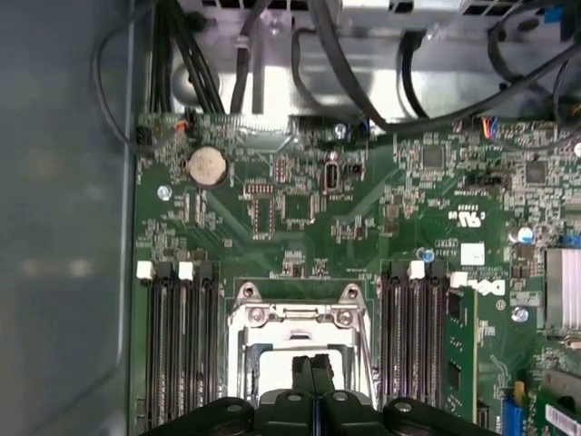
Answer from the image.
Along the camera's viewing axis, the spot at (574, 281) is 19 centimetres out.
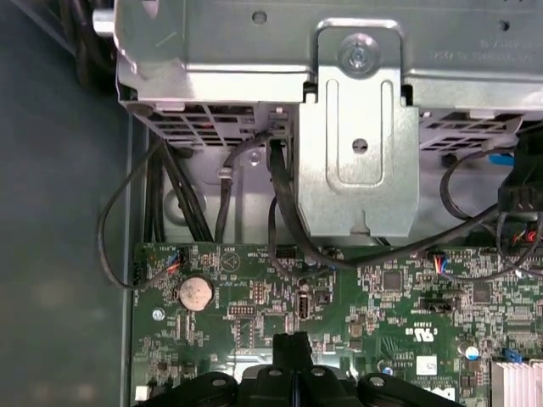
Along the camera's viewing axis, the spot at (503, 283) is 22 centimetres out.
